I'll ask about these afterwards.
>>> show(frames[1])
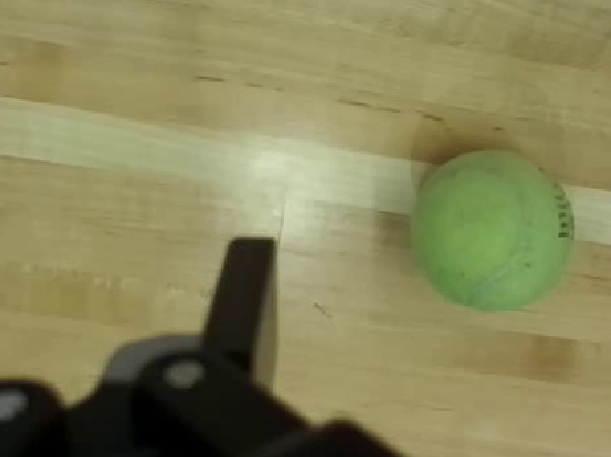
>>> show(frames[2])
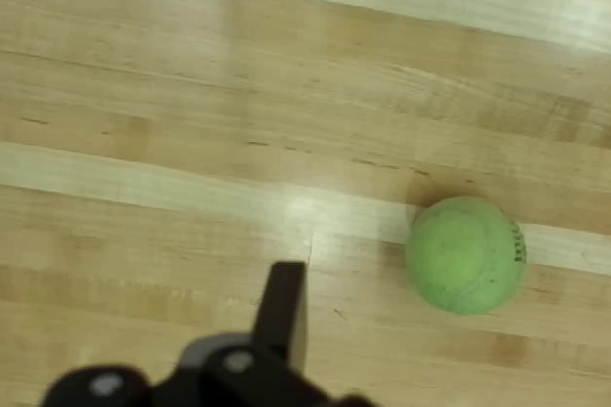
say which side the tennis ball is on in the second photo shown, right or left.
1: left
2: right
2
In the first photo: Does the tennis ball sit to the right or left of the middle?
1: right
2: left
1
